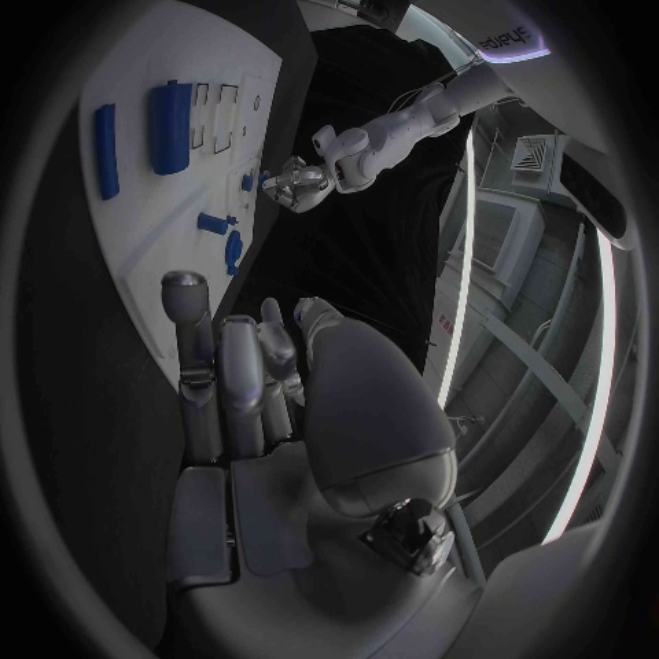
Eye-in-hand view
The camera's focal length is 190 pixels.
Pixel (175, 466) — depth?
Approx. 0.19 meters.
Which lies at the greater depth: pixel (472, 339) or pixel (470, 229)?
Pixel (472, 339).
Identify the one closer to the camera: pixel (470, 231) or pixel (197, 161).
Pixel (197, 161).
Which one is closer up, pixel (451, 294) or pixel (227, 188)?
Pixel (227, 188).
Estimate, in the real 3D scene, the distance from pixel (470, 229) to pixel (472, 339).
Approx. 1.12 meters.
